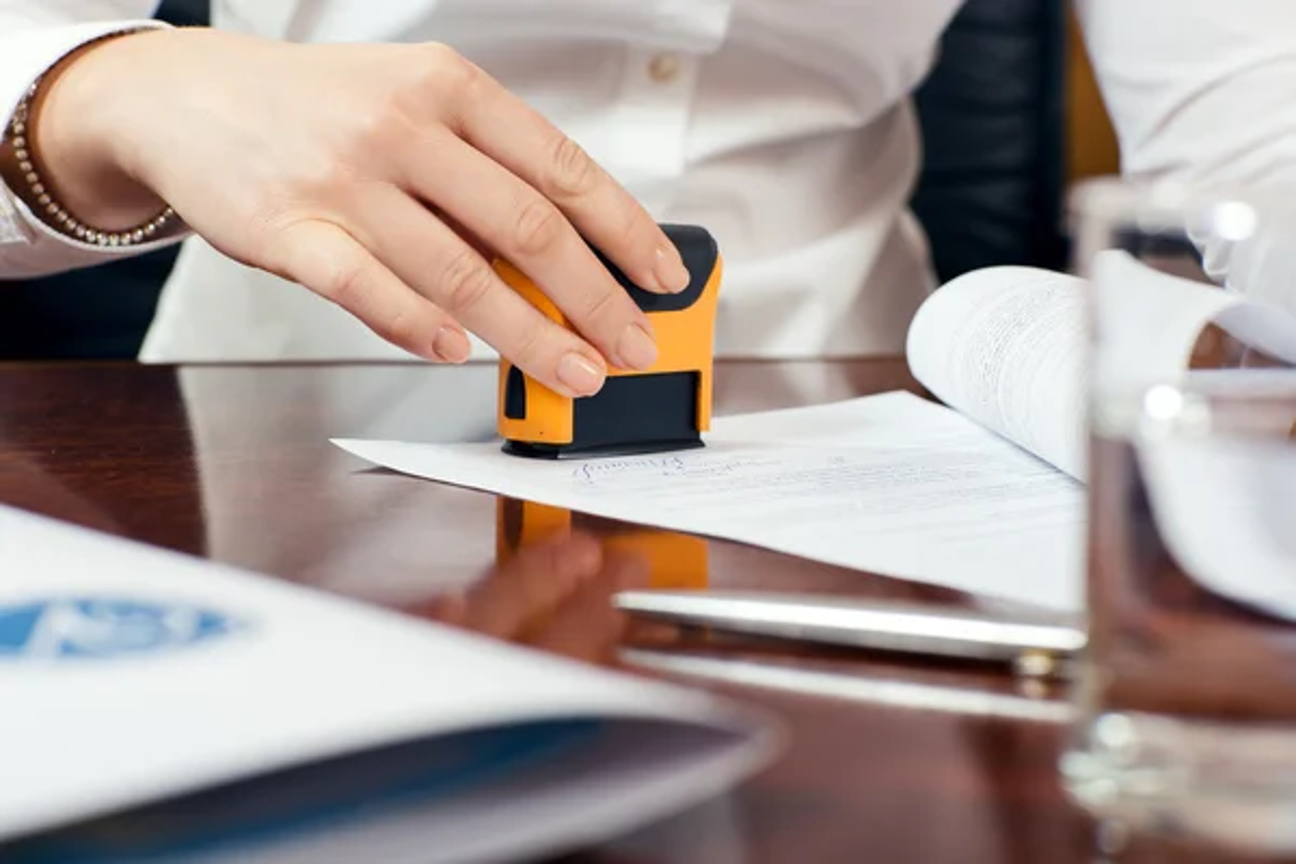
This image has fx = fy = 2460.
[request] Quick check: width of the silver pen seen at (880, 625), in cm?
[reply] 1.0 cm.
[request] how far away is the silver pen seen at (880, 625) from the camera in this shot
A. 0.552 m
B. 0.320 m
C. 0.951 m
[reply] A
